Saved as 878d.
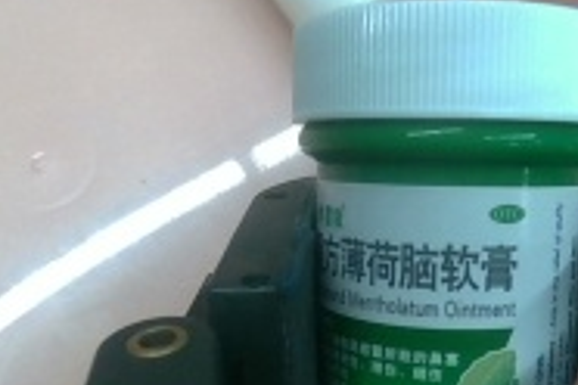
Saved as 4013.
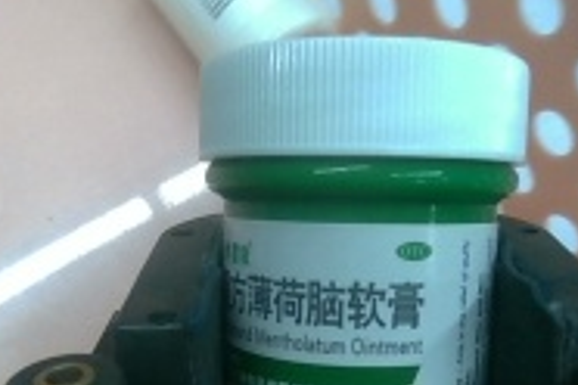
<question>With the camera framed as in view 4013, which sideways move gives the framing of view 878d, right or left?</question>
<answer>Left.</answer>
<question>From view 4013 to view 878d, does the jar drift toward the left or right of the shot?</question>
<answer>Right.</answer>
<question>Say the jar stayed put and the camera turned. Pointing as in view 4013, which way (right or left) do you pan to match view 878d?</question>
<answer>Left.</answer>
